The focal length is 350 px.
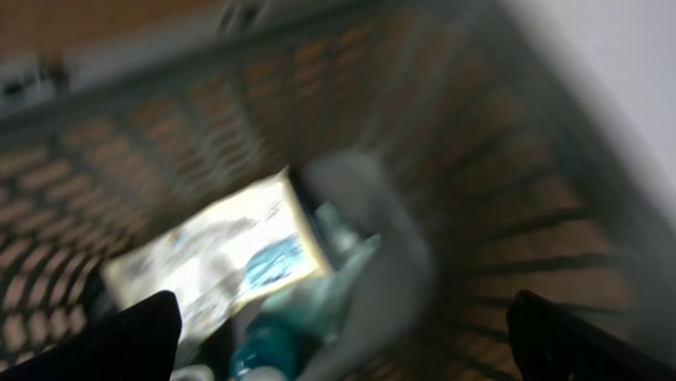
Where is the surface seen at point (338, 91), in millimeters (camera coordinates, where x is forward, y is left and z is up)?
(296, 0, 85)

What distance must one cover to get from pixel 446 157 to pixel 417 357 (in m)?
0.20

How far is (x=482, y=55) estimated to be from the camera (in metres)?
0.23

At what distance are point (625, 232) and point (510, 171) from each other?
0.08 m

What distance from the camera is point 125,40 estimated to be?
0.17m

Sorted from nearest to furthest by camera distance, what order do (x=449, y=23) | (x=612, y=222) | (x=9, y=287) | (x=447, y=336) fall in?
(x=612, y=222), (x=449, y=23), (x=9, y=287), (x=447, y=336)

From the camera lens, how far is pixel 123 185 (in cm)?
25.6

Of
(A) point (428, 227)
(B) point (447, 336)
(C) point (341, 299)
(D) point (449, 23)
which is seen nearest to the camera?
(D) point (449, 23)

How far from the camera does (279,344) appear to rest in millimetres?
290

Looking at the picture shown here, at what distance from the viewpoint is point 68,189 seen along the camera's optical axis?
0.748ft

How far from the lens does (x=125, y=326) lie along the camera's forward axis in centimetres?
7.2

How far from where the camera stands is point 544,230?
255 millimetres

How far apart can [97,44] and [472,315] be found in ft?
1.17

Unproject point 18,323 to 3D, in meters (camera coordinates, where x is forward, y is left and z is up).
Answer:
(0.265, 0.246, -0.102)

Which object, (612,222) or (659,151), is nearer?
(612,222)

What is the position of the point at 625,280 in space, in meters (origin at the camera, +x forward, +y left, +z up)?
(0.210, -0.178, -0.056)

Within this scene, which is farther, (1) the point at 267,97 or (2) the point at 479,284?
(2) the point at 479,284

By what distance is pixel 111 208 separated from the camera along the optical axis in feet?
0.91

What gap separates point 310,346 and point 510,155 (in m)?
0.28

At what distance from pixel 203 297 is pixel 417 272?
0.24 m

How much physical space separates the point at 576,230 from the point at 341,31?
0.21m

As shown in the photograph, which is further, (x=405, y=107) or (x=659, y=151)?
(x=659, y=151)

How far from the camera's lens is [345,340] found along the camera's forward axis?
376 mm
